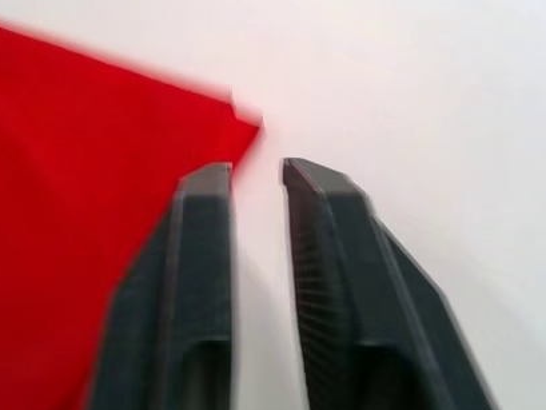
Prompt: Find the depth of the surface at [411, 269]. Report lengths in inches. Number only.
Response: 2.8

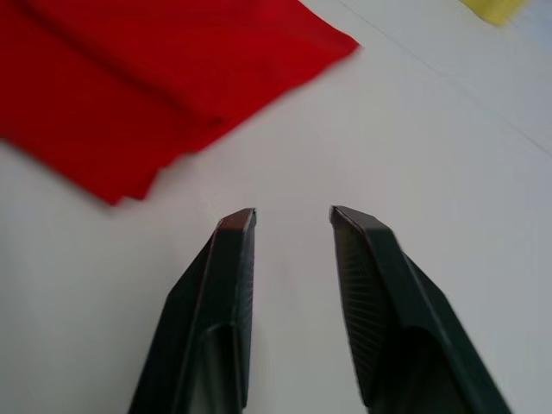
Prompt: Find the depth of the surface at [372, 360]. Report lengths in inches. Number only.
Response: 2.5

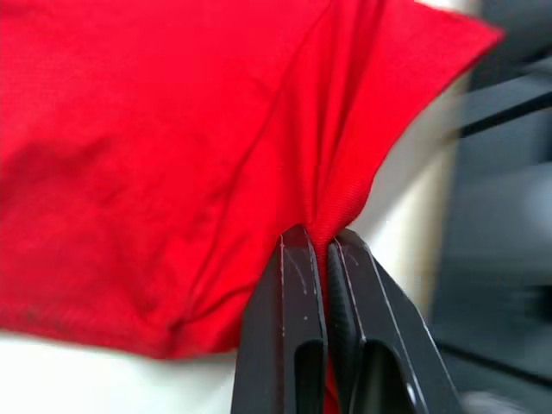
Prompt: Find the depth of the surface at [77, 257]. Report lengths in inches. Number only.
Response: 4.1

